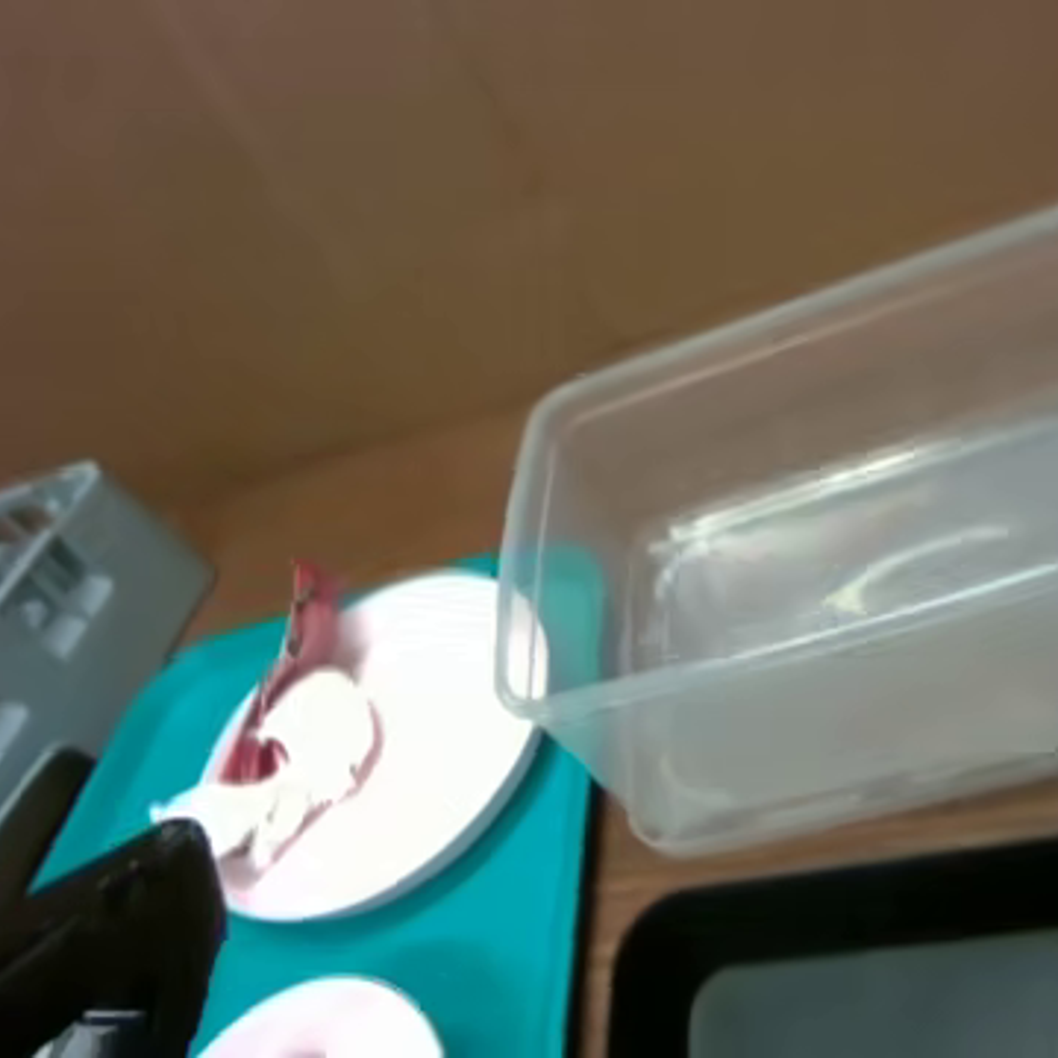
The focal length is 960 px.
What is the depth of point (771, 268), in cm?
61.0
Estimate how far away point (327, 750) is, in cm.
44.1
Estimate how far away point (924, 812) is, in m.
0.339
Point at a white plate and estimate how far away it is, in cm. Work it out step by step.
Position in the image: (395, 833)
Opposite edges: (324, 916), (487, 580)
Span in pixels = √((487 − 324)² + (916 − 580)²) = 373 px
Actual span ≈ 17.4 cm
Distance = focal length × actual span / span in pixels = 960 × 17.4 / 373 = 44.8 cm
